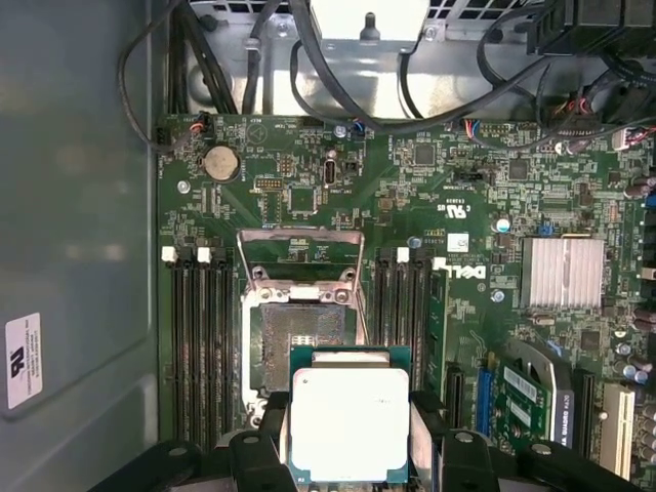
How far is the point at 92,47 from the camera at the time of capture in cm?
18.3

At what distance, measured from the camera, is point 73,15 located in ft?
0.553

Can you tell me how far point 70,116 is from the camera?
168 mm

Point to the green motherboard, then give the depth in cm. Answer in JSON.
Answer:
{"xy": [308, 196], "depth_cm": 25.2}

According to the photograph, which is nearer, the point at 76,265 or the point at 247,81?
the point at 76,265

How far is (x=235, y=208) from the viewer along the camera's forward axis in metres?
0.252

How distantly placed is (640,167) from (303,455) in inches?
10.38

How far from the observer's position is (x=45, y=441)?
156 mm

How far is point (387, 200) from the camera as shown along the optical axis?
252 millimetres

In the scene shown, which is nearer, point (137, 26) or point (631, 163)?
point (137, 26)

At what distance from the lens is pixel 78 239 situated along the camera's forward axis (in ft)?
0.574

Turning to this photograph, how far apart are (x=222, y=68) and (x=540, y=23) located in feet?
0.605

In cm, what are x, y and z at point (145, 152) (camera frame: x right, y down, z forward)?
(-10.7, -5.9, 23.8)

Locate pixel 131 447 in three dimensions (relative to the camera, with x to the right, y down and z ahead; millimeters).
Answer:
(-113, 114, 234)

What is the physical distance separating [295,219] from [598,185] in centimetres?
19.2

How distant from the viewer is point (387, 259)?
0.807ft

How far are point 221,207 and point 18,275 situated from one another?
12.4 centimetres

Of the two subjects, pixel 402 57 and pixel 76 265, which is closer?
pixel 76 265
